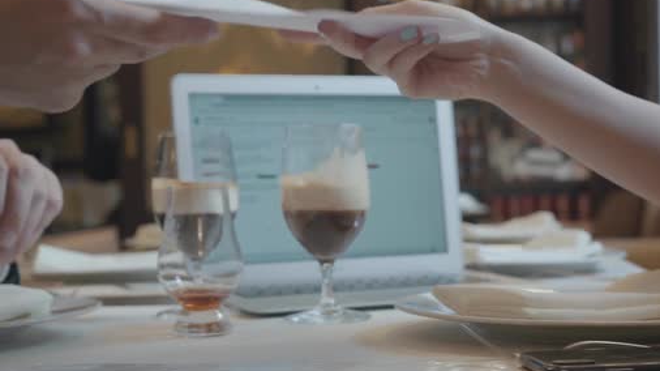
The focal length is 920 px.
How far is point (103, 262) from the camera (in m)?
1.466
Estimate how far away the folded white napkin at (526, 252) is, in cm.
153.4
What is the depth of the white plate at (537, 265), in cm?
146.4
